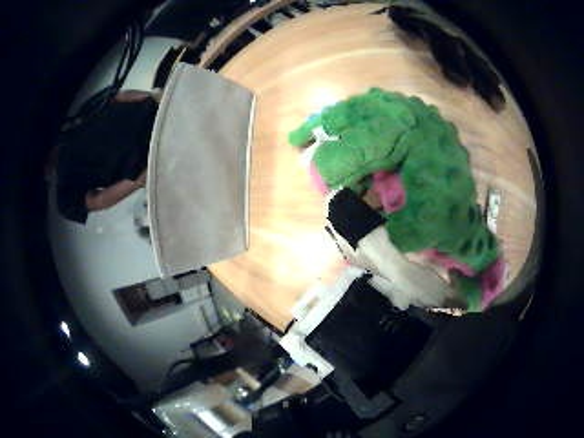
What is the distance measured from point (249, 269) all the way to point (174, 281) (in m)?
3.045

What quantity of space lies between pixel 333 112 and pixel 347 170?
67 millimetres

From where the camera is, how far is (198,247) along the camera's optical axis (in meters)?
0.184

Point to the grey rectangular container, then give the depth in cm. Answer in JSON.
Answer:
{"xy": [199, 168], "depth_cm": 17.0}

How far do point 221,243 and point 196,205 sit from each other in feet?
0.257

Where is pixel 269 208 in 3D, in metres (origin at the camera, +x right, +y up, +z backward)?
(-0.032, 0.011, -0.222)

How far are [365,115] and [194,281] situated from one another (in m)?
3.417

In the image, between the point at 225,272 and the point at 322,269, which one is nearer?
the point at 322,269

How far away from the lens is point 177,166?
0.474 feet

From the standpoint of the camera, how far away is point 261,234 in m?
0.242

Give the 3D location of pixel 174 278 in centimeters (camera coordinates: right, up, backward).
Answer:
(-222.9, -122.2, -202.9)

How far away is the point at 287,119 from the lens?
0.586 ft

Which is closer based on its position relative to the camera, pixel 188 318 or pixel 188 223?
pixel 188 223

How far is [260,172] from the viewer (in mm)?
225

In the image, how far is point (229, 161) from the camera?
0.206 meters

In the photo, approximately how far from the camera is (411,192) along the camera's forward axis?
2.60 inches

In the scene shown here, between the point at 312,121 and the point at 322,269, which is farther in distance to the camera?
the point at 322,269

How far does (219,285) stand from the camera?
2490 mm
